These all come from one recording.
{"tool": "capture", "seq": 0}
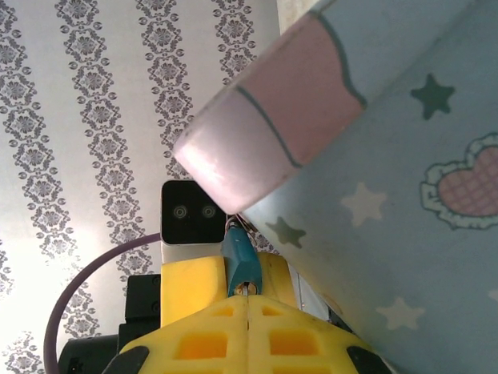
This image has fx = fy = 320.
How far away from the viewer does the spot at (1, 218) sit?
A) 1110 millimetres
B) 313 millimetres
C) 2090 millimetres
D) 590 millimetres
D
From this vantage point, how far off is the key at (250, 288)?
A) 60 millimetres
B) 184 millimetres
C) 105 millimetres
C
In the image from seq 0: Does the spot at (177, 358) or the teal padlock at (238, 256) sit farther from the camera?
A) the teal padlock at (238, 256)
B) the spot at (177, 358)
A
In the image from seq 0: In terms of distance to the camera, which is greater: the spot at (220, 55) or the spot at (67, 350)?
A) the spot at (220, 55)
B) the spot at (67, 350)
A
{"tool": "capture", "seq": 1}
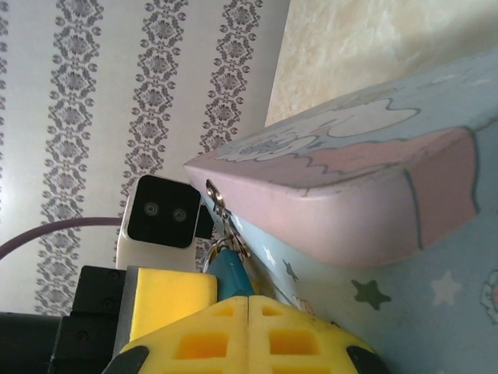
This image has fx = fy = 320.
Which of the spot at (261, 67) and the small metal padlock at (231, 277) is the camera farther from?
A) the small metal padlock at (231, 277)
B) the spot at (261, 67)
B
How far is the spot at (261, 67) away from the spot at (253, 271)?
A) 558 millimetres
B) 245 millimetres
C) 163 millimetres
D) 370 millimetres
A
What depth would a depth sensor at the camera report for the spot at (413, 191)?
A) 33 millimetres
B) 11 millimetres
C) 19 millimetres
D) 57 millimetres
D
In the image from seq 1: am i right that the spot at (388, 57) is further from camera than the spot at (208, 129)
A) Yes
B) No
B
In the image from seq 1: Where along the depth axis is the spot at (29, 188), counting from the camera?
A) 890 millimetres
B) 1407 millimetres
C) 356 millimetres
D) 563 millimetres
D
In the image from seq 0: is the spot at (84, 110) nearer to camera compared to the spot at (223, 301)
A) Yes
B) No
B
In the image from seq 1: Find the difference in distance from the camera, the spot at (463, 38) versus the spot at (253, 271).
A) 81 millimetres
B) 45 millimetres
A
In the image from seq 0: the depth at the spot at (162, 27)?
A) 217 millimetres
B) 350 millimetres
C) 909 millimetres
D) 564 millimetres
D
